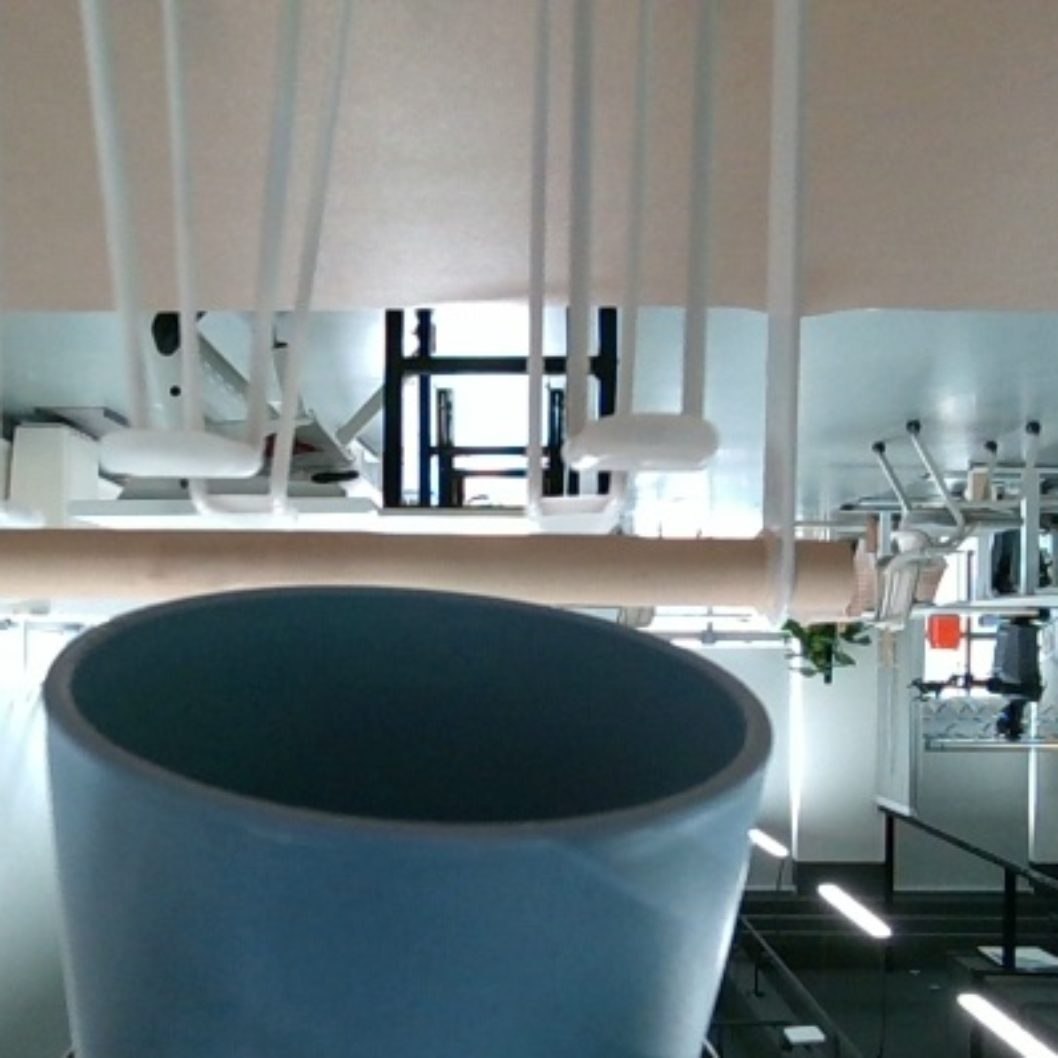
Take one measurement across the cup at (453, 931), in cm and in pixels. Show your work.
True size ≈ 6.5 cm
Edges: (65, 931), (729, 931)
Apparent size = 729 - 65 = 664 px
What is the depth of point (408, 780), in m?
0.147
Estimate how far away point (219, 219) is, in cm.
43.8
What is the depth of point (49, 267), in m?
0.493
